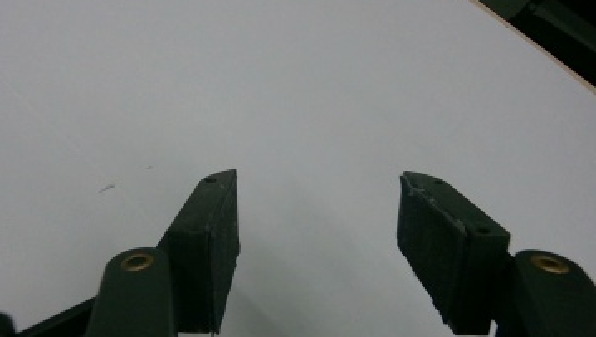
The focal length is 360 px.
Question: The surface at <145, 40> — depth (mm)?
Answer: Approx. 195mm.

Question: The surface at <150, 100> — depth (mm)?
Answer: Approx. 175mm.

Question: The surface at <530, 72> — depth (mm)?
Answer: Approx. 335mm.

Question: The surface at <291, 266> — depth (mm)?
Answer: Approx. 153mm.

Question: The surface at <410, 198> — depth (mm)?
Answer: Approx. 92mm.

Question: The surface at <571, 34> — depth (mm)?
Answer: Approx. 920mm.

